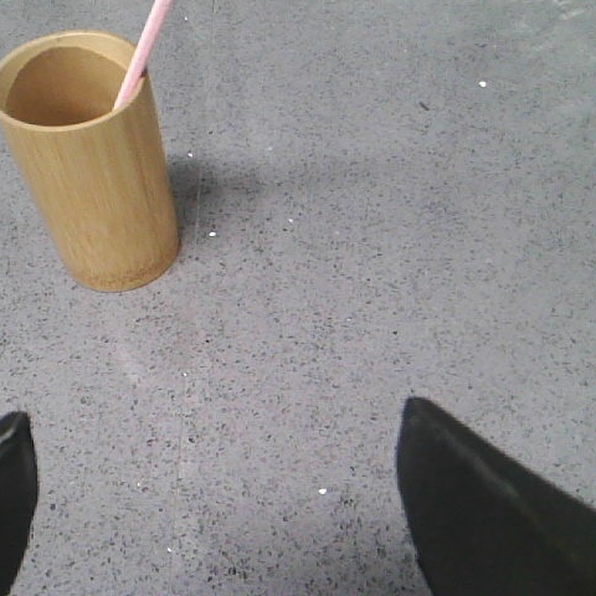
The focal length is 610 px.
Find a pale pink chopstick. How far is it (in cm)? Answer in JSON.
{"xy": [143, 49], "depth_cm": 28.4}
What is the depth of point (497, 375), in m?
0.332
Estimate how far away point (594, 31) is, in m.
0.509
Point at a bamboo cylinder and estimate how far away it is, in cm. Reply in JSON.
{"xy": [94, 163], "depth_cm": 29.6}
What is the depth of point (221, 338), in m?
0.358
